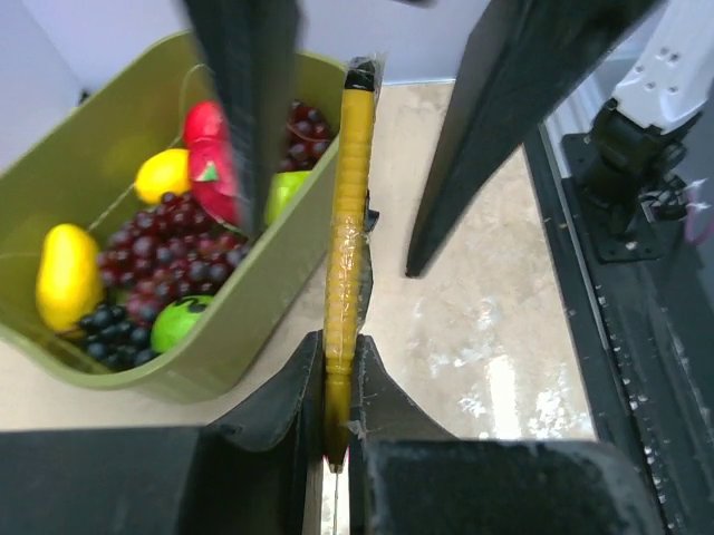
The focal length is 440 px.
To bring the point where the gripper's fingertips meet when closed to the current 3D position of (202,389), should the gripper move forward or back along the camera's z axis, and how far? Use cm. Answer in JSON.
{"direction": "forward", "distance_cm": 24.8}

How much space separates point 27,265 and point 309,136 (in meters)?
0.324

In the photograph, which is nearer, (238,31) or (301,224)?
(238,31)

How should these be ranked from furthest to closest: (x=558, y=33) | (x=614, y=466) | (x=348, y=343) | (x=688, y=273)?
(x=688, y=273)
(x=348, y=343)
(x=558, y=33)
(x=614, y=466)

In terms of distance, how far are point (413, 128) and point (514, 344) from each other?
0.344 metres

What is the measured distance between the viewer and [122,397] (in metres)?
0.466

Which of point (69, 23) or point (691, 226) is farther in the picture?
point (69, 23)

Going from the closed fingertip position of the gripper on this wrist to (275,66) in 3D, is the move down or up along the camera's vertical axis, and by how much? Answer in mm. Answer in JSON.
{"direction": "up", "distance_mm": 78}

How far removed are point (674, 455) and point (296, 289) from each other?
1.314 ft

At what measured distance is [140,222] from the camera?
45.4 centimetres

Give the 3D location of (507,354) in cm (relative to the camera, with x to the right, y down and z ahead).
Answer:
(15.2, 8.9, 46.1)

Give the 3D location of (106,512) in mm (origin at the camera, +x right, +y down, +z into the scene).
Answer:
(-18, 17, 30)

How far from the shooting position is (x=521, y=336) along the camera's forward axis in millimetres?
470

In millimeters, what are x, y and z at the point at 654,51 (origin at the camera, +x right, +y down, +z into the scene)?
(251, -190, 373)

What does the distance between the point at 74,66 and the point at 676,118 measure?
855mm

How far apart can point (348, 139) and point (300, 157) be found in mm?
370

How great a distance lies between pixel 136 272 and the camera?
0.451 m

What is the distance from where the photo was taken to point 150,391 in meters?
0.351

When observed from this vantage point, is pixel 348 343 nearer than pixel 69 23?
Yes

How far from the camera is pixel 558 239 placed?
0.527 meters

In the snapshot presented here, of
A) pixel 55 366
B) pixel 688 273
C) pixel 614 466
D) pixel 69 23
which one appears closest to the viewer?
pixel 614 466

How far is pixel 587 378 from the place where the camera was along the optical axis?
444 mm

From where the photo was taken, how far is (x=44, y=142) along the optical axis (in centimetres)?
42.8

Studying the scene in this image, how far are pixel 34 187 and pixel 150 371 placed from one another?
0.274 metres

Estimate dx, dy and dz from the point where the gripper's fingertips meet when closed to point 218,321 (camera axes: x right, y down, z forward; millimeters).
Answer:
(-104, 14, 185)

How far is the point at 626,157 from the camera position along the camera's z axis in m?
0.442

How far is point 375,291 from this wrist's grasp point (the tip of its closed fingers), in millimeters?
360
